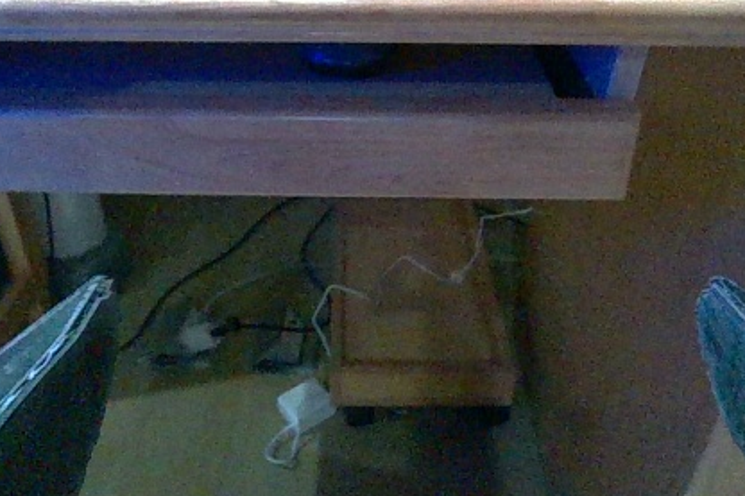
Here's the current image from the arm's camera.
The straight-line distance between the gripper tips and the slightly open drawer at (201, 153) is twenty-seven centimetres.
